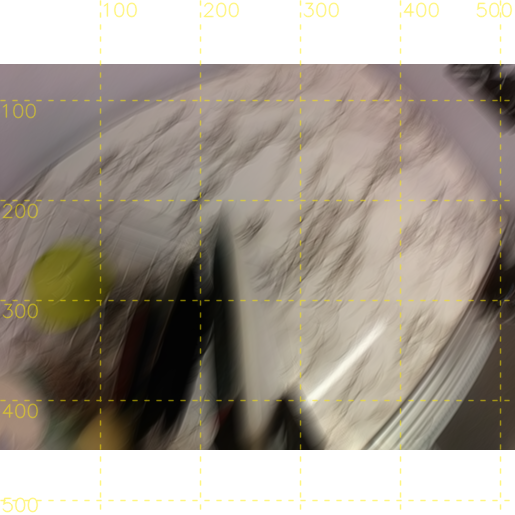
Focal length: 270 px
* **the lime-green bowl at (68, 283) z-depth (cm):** 24
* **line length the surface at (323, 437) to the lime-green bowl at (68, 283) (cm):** 40
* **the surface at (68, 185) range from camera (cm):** 36
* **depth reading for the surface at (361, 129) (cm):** 50
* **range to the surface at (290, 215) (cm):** 42
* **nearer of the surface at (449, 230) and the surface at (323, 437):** surface at (323, 437)
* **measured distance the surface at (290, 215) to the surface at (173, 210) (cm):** 18
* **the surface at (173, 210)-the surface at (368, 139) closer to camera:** surface at (173, 210)
